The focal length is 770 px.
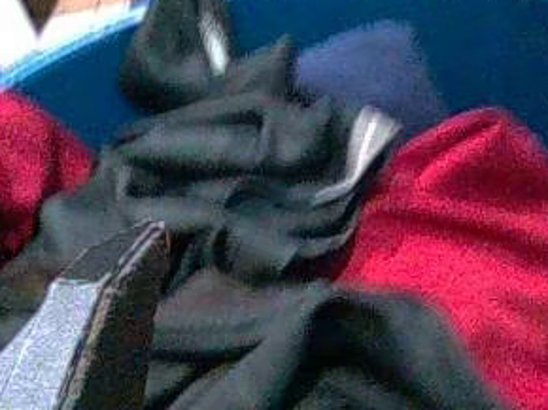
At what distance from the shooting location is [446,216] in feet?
0.872

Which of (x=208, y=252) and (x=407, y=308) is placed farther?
(x=208, y=252)

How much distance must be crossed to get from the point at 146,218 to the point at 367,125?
0.085 metres

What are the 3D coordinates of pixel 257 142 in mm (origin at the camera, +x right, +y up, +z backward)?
(-6, 22, -276)

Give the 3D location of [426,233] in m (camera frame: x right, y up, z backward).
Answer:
(0.052, -0.010, -0.267)

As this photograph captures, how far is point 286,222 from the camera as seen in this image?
25.9 centimetres

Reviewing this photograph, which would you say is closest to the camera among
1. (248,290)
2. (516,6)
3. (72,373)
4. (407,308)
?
(72,373)

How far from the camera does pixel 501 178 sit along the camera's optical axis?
276 millimetres

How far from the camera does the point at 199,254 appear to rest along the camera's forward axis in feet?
0.820

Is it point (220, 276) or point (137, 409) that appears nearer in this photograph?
point (137, 409)

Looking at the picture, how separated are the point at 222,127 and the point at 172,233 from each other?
0.050 metres

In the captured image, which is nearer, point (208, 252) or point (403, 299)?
point (403, 299)

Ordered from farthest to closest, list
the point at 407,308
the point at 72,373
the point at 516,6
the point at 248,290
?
the point at 516,6 → the point at 248,290 → the point at 407,308 → the point at 72,373

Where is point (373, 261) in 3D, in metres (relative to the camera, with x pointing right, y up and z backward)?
(0.033, -0.019, -0.260)

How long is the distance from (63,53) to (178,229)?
0.137 m

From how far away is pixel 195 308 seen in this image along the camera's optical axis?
231 mm

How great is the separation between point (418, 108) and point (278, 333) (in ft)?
0.459

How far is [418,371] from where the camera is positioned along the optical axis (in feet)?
0.585

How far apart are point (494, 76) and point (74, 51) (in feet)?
0.608

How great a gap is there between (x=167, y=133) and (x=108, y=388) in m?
0.204

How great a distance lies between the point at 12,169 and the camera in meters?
0.307

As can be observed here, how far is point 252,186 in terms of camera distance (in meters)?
0.266

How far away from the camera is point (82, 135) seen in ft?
1.159
